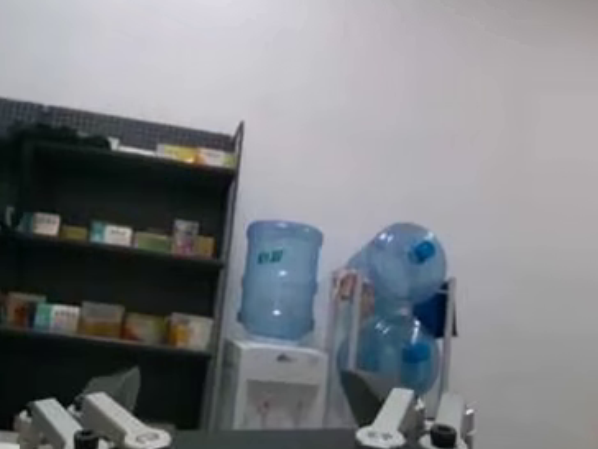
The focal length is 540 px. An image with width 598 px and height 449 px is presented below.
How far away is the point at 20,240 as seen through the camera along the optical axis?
173.6 cm

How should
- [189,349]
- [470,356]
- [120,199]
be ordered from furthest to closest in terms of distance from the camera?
[470,356] → [120,199] → [189,349]

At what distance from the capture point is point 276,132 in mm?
2225

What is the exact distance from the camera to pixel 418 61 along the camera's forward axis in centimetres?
242.7

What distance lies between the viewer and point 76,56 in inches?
80.53

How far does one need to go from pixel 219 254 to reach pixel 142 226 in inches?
12.43

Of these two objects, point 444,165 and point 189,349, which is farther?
point 444,165

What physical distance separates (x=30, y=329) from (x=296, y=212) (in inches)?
43.26

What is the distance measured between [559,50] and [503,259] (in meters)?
0.98

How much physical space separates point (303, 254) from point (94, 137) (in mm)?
813

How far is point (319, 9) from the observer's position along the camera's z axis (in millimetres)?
2338

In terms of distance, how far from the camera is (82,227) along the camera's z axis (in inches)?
76.41

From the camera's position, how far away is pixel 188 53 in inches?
85.29

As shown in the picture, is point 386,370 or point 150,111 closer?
point 386,370

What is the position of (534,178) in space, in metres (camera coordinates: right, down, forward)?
(1.007, -0.194, 2.512)

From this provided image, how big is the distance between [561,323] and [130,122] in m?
1.99

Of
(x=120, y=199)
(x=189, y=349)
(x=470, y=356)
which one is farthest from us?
(x=470, y=356)

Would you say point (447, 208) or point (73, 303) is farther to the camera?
point (447, 208)

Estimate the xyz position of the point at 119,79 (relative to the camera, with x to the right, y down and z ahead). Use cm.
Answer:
(-71.1, -57.0, 207.9)

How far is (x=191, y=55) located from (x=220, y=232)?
0.73 m

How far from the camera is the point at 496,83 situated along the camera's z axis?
98.97 inches

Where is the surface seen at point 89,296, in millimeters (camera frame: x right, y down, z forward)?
(-786, 270, 1928)

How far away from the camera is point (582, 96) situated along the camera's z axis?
262.0cm
